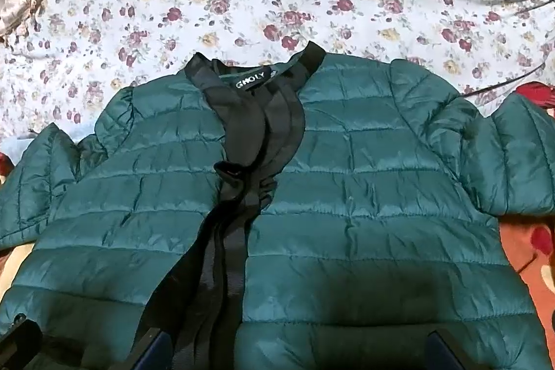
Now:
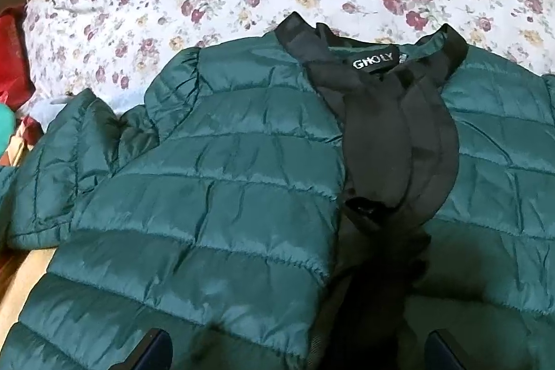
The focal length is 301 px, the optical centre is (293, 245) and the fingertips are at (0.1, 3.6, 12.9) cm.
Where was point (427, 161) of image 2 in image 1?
[280, 139]
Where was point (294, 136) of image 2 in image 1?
[195, 140]
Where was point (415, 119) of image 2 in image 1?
[275, 114]
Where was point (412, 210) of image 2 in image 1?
[266, 169]
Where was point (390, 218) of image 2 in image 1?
[250, 176]
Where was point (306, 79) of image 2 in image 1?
[204, 101]
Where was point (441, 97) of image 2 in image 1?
[298, 96]
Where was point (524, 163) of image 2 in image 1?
[359, 126]
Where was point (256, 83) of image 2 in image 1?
[171, 108]
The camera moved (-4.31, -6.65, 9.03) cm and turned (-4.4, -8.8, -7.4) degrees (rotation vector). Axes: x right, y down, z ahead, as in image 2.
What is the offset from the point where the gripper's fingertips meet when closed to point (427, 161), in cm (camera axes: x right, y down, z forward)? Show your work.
In image 1: (280, 139)
Lens distortion: too large to triangulate
Depth: about 17.2 cm
Right of the camera: about 8.5 cm
Down from the camera: about -5.4 cm
From the fingertips = (right, down, depth) - fingertips = (8.5, -5.4, 17.2) - (0.1, 3.6, 12.9) = (8.4, -9.0, 4.3) cm
Would the fingertips close on that exact spot? no
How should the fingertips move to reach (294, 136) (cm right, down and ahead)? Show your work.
In image 1: (195, 140)
Lens distortion: too large to triangulate
Depth: about 20.8 cm
Right of the camera: about 0.1 cm
Down from the camera: about -8.0 cm
From the fingertips = (right, down, depth) - fingertips = (0.1, -8.0, 20.8) - (0.1, 3.6, 12.9) = (0.0, -11.6, 7.9) cm
Would the fingertips close on that exact spot? no
